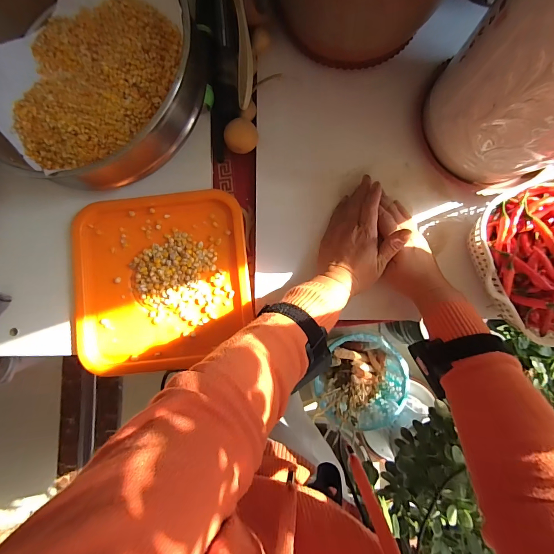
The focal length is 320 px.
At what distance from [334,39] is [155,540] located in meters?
0.52

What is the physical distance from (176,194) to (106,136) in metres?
0.12

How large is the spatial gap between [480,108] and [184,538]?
451 millimetres

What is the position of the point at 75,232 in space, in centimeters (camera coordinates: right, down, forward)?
(-28.0, -6.3, 43.6)

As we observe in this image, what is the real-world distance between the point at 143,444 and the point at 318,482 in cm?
24.2

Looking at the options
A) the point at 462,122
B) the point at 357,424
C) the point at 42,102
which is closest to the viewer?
the point at 462,122

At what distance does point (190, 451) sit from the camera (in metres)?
0.20

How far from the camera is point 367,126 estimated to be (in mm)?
455

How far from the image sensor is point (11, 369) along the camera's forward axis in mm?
1022

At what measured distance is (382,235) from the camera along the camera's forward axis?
0.41 m

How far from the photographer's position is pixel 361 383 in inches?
41.76

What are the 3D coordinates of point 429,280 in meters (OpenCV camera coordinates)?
(0.185, 0.002, 0.402)

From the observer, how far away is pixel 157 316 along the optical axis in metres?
0.45

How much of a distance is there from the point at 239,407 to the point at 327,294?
0.17 metres

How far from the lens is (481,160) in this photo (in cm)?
40.9

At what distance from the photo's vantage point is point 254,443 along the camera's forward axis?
0.26 m

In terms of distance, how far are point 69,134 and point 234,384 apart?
0.40 m

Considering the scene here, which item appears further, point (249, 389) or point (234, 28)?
point (234, 28)

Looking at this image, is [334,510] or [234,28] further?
[234,28]

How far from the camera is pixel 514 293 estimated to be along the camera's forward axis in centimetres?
39.9

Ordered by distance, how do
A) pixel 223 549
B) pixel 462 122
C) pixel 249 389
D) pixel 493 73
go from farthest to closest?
pixel 462 122, pixel 493 73, pixel 249 389, pixel 223 549

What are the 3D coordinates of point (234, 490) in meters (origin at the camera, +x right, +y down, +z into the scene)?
(-0.029, 0.140, 0.223)

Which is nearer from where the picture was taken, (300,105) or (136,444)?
(136,444)
